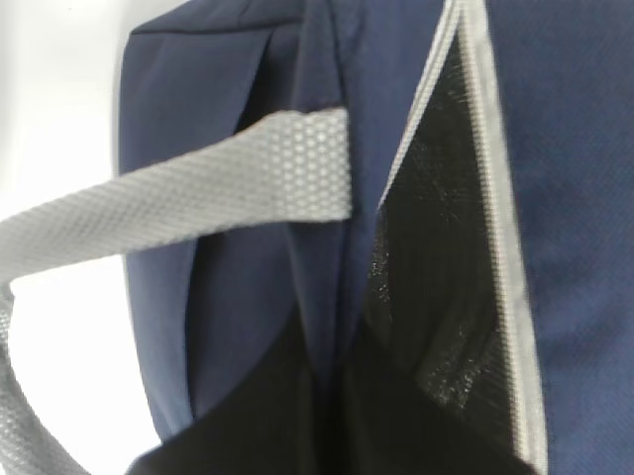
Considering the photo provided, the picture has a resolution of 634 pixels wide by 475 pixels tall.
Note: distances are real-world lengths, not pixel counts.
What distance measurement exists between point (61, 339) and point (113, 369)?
0.107 ft

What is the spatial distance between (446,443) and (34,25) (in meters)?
0.273

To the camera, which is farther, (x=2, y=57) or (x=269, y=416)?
(x=2, y=57)

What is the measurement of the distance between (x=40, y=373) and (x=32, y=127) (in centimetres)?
13.0

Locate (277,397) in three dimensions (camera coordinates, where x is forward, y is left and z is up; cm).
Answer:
(7.5, 0.6, -2.7)

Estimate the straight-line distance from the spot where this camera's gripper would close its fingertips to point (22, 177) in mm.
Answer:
208

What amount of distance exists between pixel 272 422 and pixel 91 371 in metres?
0.245

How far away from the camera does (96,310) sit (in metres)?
0.272

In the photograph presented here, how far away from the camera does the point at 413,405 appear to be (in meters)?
0.074

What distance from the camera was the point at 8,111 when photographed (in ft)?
0.804

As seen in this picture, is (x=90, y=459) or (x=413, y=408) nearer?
(x=413, y=408)

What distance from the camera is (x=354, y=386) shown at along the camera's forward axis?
80 millimetres

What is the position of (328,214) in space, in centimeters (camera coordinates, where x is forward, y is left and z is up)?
(8.6, -0.2, 0.1)

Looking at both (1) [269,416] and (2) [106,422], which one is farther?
(2) [106,422]

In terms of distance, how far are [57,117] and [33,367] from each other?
0.133 metres

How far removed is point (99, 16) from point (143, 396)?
0.213 m

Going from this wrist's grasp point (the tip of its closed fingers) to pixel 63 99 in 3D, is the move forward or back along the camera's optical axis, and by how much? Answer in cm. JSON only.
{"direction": "forward", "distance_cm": 13.4}

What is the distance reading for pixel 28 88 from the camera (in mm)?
248

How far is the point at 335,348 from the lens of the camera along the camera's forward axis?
3.70 inches

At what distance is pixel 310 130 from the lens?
0.272ft

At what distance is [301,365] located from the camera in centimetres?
8.6

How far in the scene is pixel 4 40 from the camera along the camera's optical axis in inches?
9.50

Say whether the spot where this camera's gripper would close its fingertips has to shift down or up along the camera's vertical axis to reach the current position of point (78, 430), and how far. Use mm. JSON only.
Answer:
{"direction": "down", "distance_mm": 86}

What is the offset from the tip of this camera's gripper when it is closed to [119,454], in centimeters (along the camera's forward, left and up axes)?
(16.6, 11.8, -10.5)

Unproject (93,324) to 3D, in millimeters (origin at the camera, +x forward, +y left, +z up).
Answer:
(272, 124, -57)
